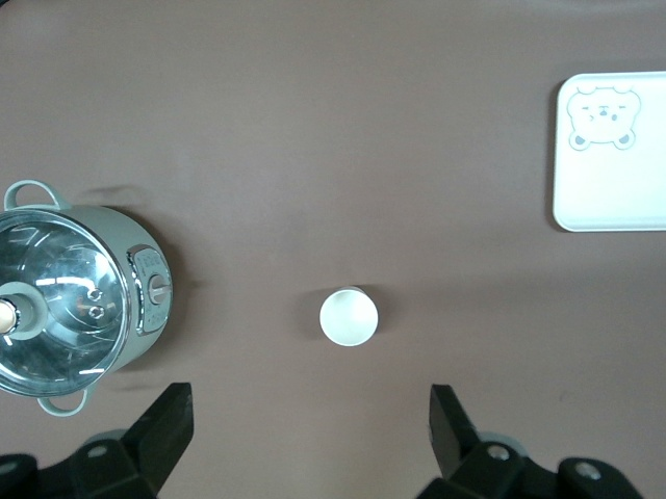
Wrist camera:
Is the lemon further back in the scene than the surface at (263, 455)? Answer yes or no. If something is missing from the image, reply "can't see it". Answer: can't see it
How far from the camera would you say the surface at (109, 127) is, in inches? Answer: 23.8 inches.
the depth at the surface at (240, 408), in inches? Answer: 25.3 inches.
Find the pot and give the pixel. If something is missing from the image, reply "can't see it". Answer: (78, 301)
